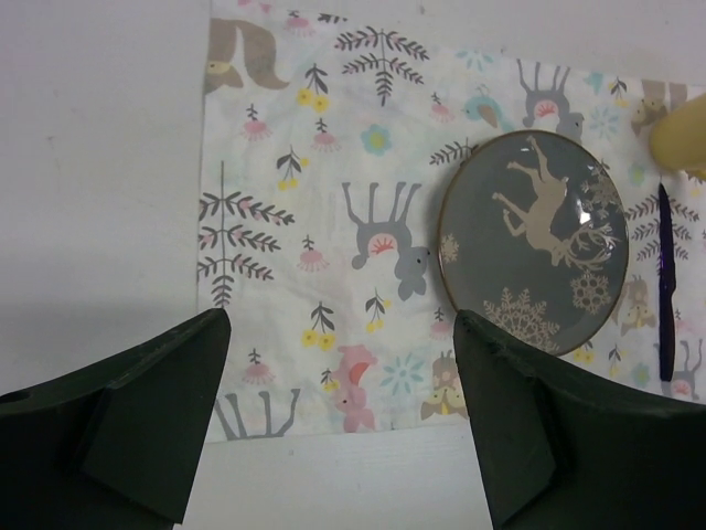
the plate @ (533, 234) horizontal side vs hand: right
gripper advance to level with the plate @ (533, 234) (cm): 20
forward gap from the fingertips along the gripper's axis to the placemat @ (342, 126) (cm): 24
